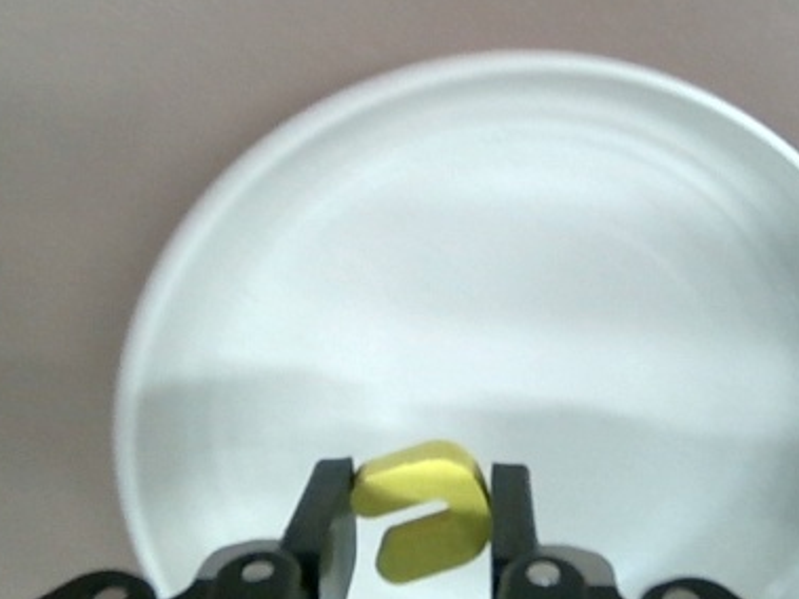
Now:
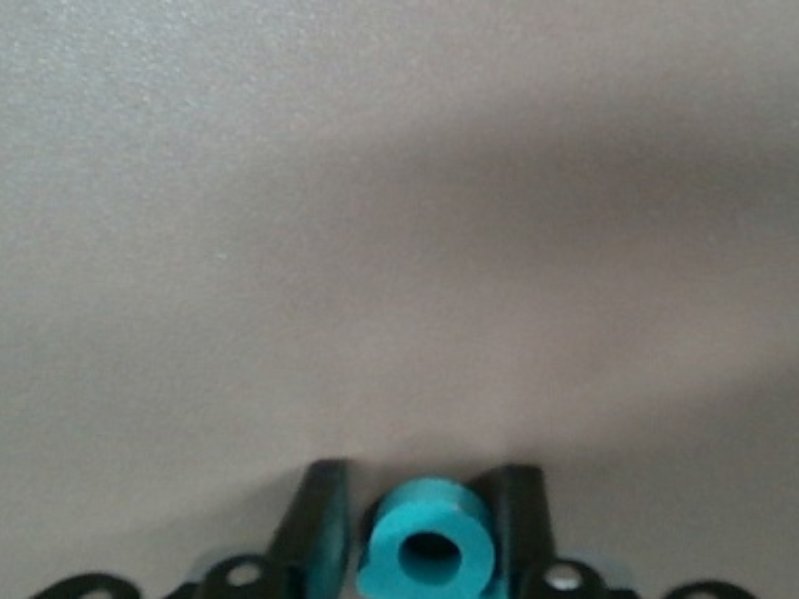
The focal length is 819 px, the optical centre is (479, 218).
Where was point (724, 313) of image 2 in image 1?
out of view
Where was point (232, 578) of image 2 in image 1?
on the gripper
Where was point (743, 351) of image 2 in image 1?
out of view
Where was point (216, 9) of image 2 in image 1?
out of view
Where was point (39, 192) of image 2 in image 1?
out of view
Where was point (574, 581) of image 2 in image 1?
on the gripper
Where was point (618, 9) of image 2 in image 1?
out of view
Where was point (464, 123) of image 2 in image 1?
out of view
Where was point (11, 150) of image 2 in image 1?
out of view
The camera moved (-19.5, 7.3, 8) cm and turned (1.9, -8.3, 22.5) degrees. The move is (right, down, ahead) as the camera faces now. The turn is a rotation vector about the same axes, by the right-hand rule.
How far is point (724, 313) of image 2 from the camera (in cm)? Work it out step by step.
In image 1: out of view, so can't triangulate
Depth by eye ≈ 15.0 cm
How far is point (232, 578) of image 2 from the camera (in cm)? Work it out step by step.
In image 1: it moves with the camera, so can't triangulate
Depth by eye ≈ 11.4 cm
